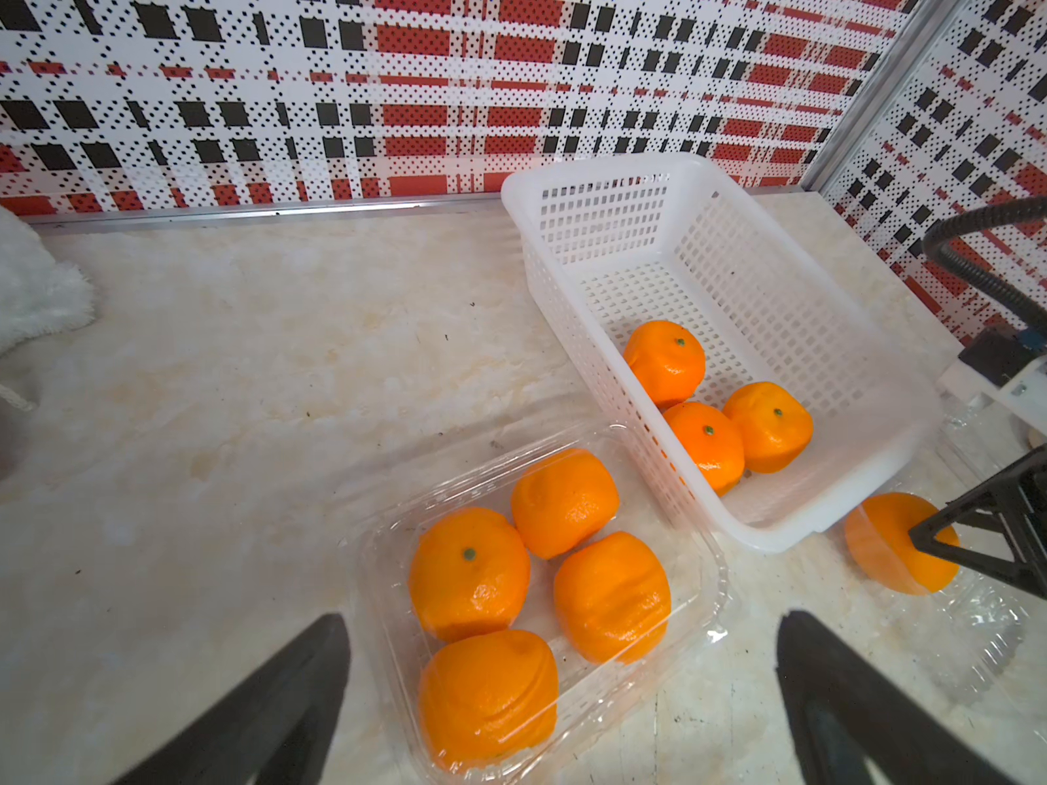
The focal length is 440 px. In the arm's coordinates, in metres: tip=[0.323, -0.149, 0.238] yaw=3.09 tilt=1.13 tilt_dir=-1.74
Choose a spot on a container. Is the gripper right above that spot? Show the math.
Container: pixel (601, 691)
Where the gripper would land: (489, 699)
Offset right in the image: about 0.079 m
Offset up in the image: about 0.010 m
Image right, in the arm's axes = (cos(yaw), sin(yaw)) = (cos(3.09), sin(3.09)) = (-0.999, 0.052)
Image up, in the arm's axes = (-sin(yaw), cos(yaw)) = (-0.052, -0.999)
Move = offset right * image right + offset up * image up = 0.079 * (-0.999, 0.052) + 0.010 * (-0.052, -0.999) = (-0.079, -0.006) m
New position = tip + move = (0.323, -0.149) + (-0.079, -0.006) = (0.244, -0.155) m
Length of the move = sqrt((-0.079)^2 + (-0.006)^2) = 0.079 m
Lined up (within 0.02 m)? 0.079 >= 0.02, so no
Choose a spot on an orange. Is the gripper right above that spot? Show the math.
Orange: pixel (470, 565)
Where the gripper would land: (489, 699)
Offset right in the image: about -0.016 m
Offset up in the image: about 0.061 m
Image right, in the arm's axes = (cos(yaw), sin(yaw)) = (cos(3.09), sin(3.09)) = (-0.999, 0.052)
Image up, in the arm's axes = (-sin(yaw), cos(yaw)) = (-0.052, -0.999)
Move = offset right * image right + offset up * image up = -0.016 * (-0.999, 0.052) + 0.061 * (-0.052, -0.999) = (0.013, -0.062) m
New position = tip + move = (0.323, -0.149) + (0.013, -0.062) = (0.336, -0.211) m
Length of the move = sqrt(0.013^2 + (-0.062)^2) = 0.063 m
Lined up (within 0.02 m)? 0.063 >= 0.02, so no
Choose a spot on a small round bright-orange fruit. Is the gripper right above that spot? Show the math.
Small round bright-orange fruit: pixel (565, 500)
Where the gripper would land: (489, 699)
Offset right in the image: about 0.039 m
Offset up in the image: about 0.100 m
Image right, in the arm's axes = (cos(yaw), sin(yaw)) = (cos(3.09), sin(3.09)) = (-0.999, 0.052)
Image up, in the arm's axes = (-sin(yaw), cos(yaw)) = (-0.052, -0.999)
Move = offset right * image right + offset up * image up = 0.039 * (-0.999, 0.052) + 0.100 * (-0.052, -0.999) = (-0.044, -0.098) m
New position = tip + move = (0.323, -0.149) + (-0.044, -0.098) = (0.279, -0.247) m
Length of the move = sqrt((-0.044)^2 + (-0.098)^2) = 0.107 m
Lined up (within 0.02 m)? 0.107 >= 0.02, so no
